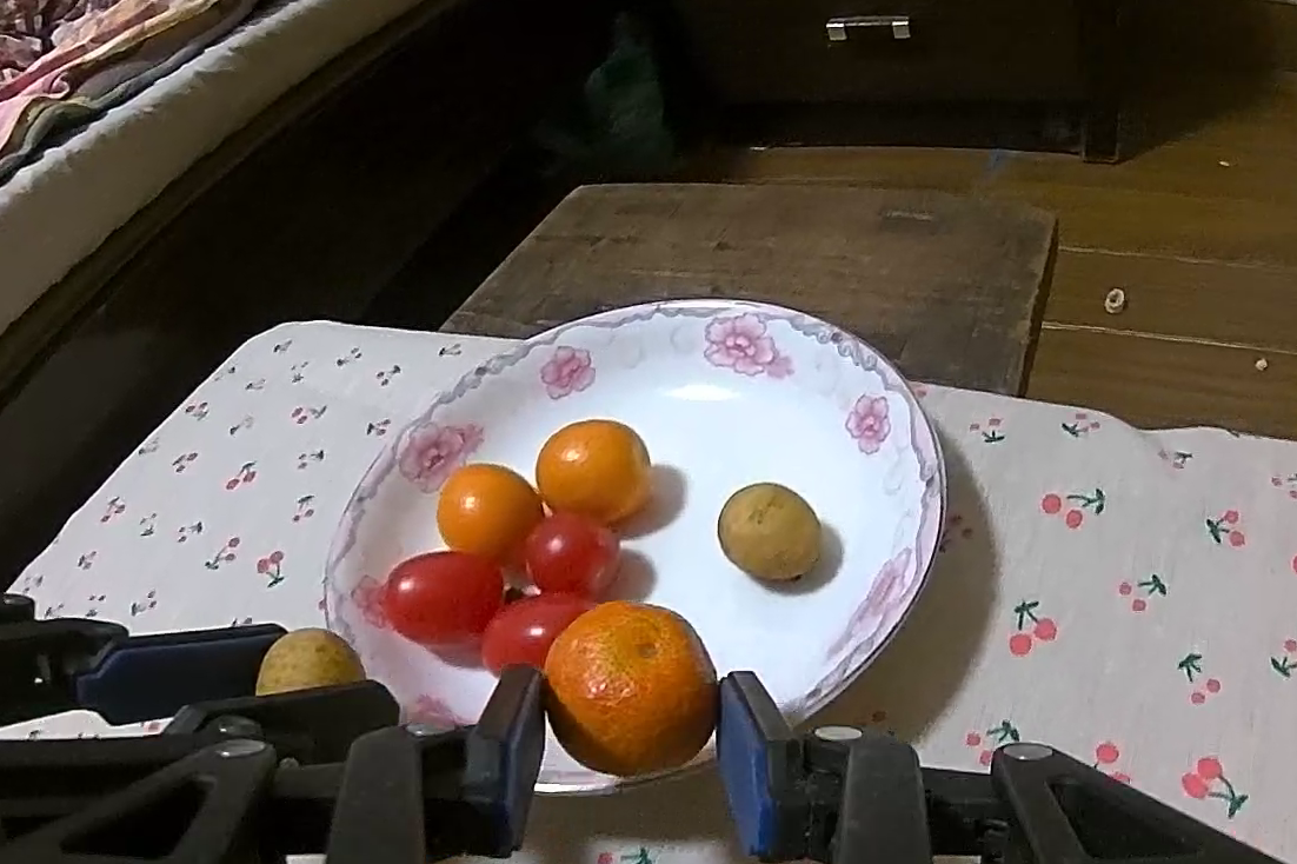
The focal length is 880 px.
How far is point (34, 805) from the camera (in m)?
0.097
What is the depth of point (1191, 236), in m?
0.718
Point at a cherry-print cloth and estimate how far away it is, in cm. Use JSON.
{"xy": [1262, 607], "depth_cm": 19.5}
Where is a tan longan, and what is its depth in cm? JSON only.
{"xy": [769, 534], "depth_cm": 23.4}
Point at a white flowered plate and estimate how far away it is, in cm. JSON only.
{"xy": [897, 607], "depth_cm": 19.9}
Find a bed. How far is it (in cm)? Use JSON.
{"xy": [26, 79], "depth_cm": 44.6}
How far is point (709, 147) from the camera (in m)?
1.045
